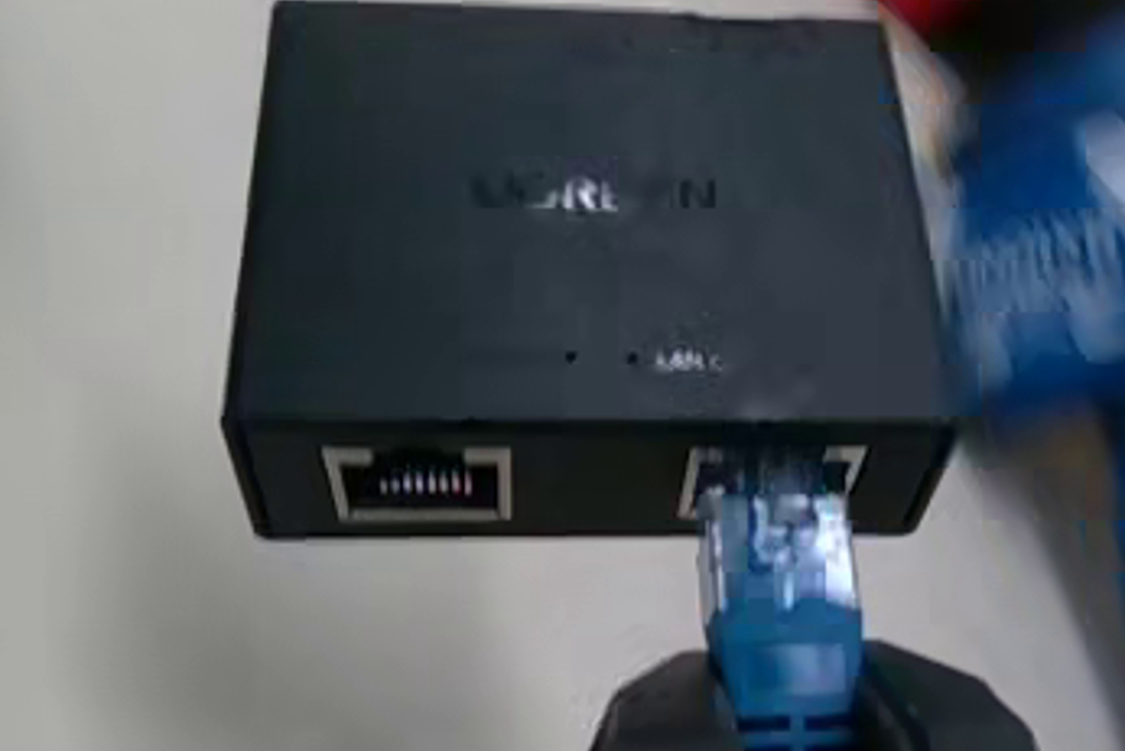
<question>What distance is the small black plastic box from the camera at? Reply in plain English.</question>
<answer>It's 10.6cm away.</answer>
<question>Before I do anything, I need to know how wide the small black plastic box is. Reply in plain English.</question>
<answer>Somewhere near 5.6cm.</answer>
